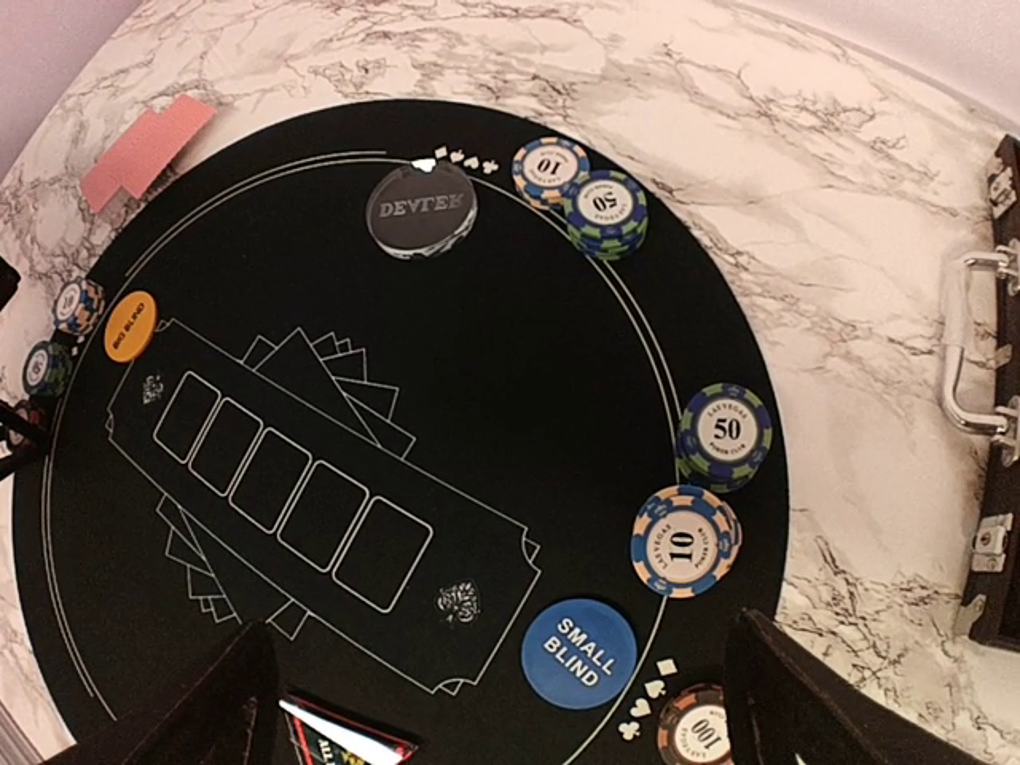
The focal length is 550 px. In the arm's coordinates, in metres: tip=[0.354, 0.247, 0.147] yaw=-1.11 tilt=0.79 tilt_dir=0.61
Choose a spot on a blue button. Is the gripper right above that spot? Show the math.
Blue button: pixel (579, 652)
Spot straight below the gripper: (549, 601)
Offset right in the picture ~ 0.012 m
Offset up in the picture ~ -0.023 m
Picture right, in the arm's axes = (cos(yaw), sin(yaw)) = (cos(-1.11), sin(-1.11)) = (0.445, -0.896)
Picture up, in the arm's axes = (-sin(yaw), cos(yaw)) = (0.896, 0.445)
Move = offset right * picture right + offset up * picture up = 0.012 * (0.445, -0.896) + (-0.023) * (0.896, 0.445) = (-0.015, -0.021) m
Goal = tip + move = (0.354, 0.247) + (-0.015, -0.021) = (0.339, 0.226) m
Length of the move = sqrt((-0.015)**2 + (-0.021)**2) = 0.026 m
Lined up (within 0.02 m)? 0.026 >= 0.02, so no
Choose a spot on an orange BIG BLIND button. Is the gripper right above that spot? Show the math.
Orange BIG BLIND button: pixel (133, 319)
Spot straight below the gripper: (549, 601)
Offset right in the picture ~ -0.258 m
Offset up in the picture ~ 0.155 m
Picture right, in the arm's axes = (cos(yaw), sin(yaw)) = (cos(-1.11), sin(-1.11)) = (0.445, -0.896)
Picture up, in the arm's axes = (-sin(yaw), cos(yaw)) = (0.896, 0.445)
Move = offset right * picture right + offset up * picture up = -0.258 * (0.445, -0.896) + 0.155 * (0.896, 0.445) = (0.024, 0.300) m
Goal = tip + move = (0.354, 0.247) + (0.024, 0.300) = (0.378, 0.547) m
Length of the move = sqrt(0.024**2 + 0.300**2) = 0.301 m
Lined up (within 0.02 m)? 0.301 >= 0.02, so no
